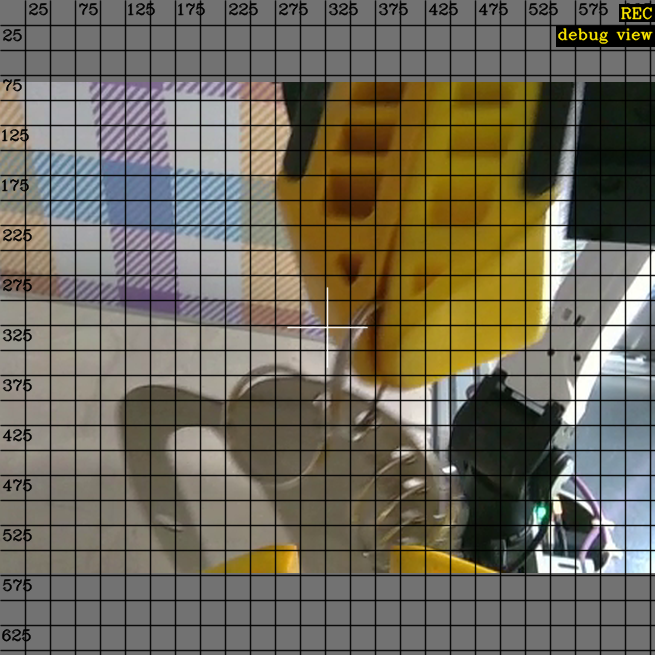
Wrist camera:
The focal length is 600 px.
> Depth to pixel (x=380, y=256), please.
10.1 cm
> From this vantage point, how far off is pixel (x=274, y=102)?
67.3 cm
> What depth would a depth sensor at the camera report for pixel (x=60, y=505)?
50.8 cm
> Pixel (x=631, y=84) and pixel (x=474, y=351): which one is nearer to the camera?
Pixel (x=474, y=351)
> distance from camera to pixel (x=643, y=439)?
62.9 cm
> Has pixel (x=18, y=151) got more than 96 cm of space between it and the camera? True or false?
False
